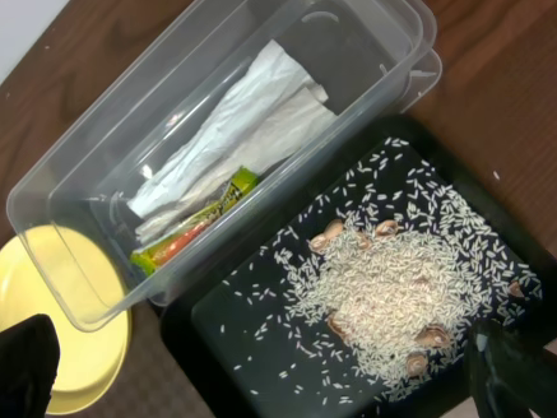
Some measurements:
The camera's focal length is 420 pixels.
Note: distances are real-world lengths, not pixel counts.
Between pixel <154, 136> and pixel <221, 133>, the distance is 7.3 cm.
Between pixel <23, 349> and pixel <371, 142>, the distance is 30.2 cm.
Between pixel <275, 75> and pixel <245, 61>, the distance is 3.7 cm.
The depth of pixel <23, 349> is 8.0 cm.
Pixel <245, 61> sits 36.3 cm from the camera.
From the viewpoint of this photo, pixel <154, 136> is 38.7 cm away.
